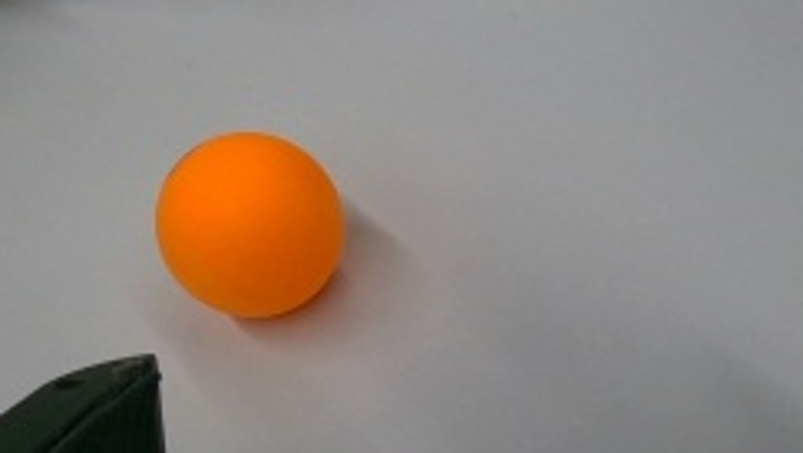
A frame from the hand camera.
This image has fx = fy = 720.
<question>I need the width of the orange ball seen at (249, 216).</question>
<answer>0.037 metres</answer>
